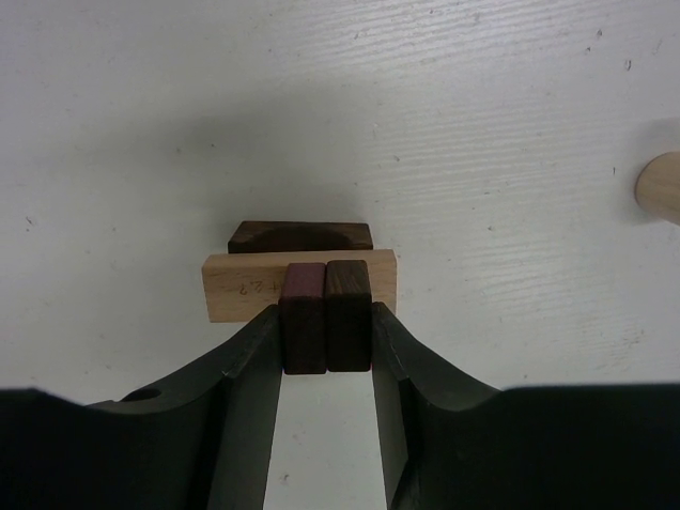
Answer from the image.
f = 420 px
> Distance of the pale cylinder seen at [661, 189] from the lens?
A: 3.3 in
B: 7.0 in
B
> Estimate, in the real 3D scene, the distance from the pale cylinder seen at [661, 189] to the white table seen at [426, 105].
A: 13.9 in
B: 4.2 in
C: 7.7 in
B
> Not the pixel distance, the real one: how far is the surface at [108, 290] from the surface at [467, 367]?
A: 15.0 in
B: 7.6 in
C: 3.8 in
B
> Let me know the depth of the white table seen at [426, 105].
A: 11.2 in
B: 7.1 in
B
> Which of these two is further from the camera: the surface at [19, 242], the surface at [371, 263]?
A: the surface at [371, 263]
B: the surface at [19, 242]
B
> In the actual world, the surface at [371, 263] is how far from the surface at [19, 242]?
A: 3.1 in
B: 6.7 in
B
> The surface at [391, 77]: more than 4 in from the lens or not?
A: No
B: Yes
B
